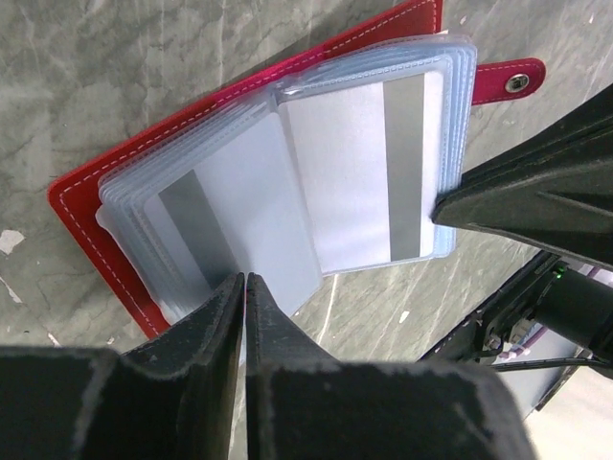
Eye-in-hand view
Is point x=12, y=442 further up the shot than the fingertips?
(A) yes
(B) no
(B)
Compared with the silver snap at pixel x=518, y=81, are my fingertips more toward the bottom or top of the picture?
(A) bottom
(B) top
(A)
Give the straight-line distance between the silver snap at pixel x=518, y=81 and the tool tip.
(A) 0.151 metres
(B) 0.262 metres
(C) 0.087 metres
(A)
